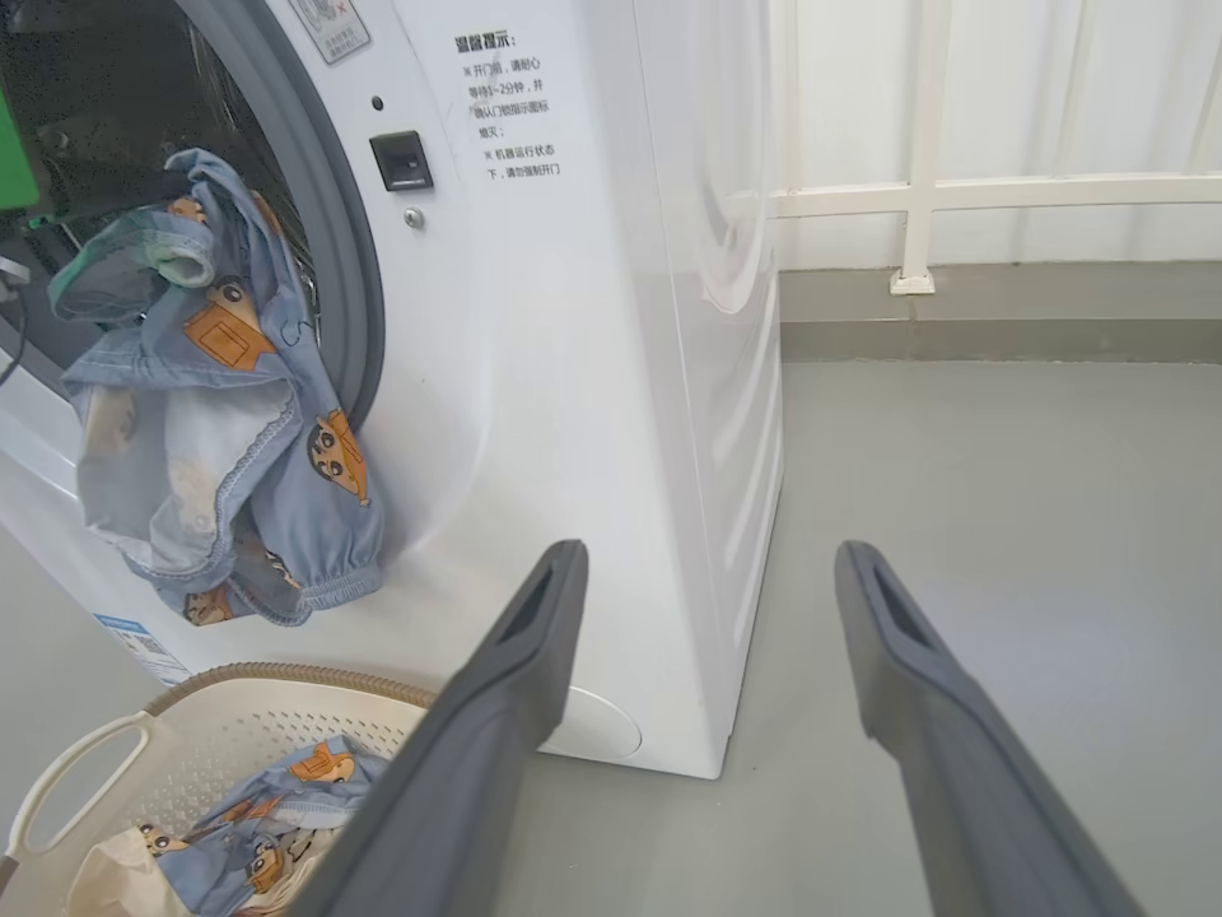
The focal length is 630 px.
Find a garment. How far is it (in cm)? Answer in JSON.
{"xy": [220, 420], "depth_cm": 31.8}
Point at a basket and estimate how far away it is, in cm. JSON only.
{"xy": [257, 701], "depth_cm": 48.0}
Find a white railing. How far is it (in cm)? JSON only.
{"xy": [1087, 191], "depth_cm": 90.0}
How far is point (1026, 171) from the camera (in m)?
0.97
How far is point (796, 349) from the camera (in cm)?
107.1
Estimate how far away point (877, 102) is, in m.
0.94
